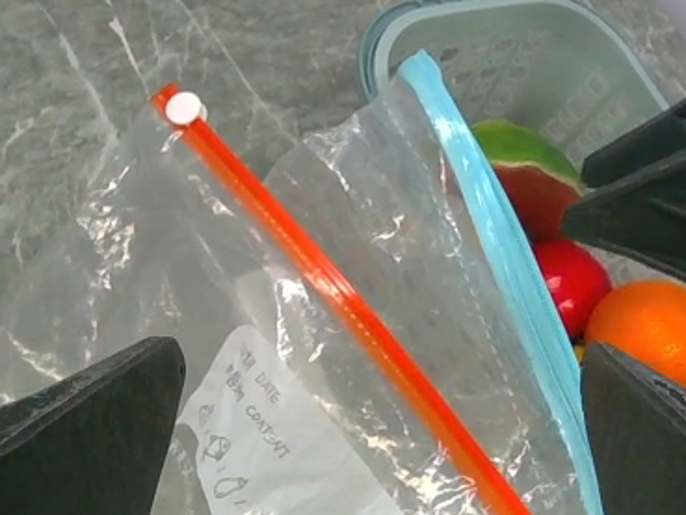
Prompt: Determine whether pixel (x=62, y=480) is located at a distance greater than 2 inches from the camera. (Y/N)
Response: Y.

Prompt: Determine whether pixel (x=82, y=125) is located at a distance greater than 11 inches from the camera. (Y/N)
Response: Y.

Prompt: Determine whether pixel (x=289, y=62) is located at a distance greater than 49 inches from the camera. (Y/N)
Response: N.

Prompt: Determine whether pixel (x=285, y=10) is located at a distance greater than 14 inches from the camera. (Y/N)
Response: Y.

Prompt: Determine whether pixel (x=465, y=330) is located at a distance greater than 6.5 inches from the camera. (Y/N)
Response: Y.

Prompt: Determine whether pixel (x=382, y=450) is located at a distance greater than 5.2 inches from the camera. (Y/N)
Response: Y.

